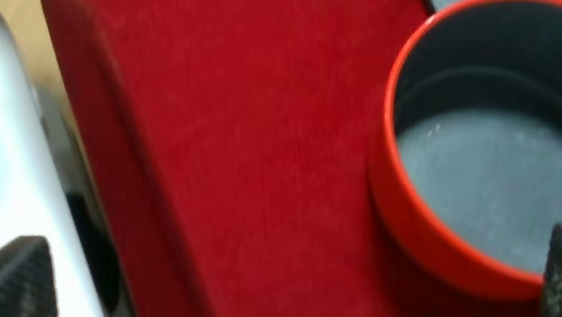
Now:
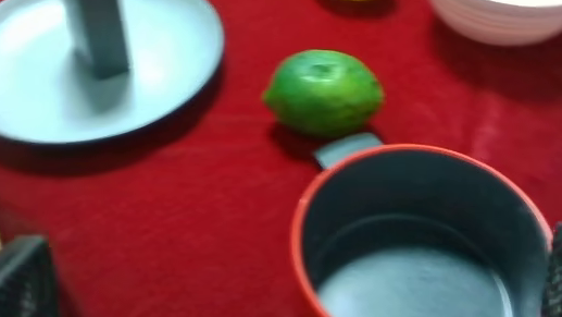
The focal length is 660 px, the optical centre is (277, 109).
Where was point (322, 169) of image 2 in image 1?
[432, 9]
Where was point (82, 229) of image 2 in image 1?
[137, 19]
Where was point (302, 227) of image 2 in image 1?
[399, 82]
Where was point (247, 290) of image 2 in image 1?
[315, 125]
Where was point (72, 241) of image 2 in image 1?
[126, 32]
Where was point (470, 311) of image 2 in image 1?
[558, 193]
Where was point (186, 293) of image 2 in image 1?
[248, 116]
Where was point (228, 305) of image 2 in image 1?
[292, 138]
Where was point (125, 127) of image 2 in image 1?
out of view
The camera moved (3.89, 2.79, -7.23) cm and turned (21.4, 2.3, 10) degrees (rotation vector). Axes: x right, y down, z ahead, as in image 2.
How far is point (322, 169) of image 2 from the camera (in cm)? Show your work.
Match in image 1: (432, 9)
Lens distortion: small
Corrected for the turn = (432, 9) rotated by (-21.4, -2.3, -10) degrees = (407, 234)
Disparity in x = 407 - 322 = 85 px
Pixels from centre = 407 - 277 = 130 px
Depth = (focal length * move right - pixels from centre * move ahead) / disparity = (660 * 3.89 - 130 * (-7.23)) / 85 = (2567.4 - (-939.9)) / 85 = 3507.3 / 85 = 41.3 cm
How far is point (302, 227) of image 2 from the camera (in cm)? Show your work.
Match in image 1: (399, 82)
Lens distortion: small
Corrected for the turn = (399, 82) rotated by (-21.4, -2.3, -10) degrees = (393, 315)
Disparity in x = 393 - 302 = 91 px
Pixels from centre = 393 - 277 = 116 px
Depth = (focal length * move right - pixels from centre * move ahead) / disparity = (660 * 3.89 - 116 * (-7.23)) / 91 = (2567.4 - (-838.68)) / 91 = 3406.08 / 91 = 37.4 cm
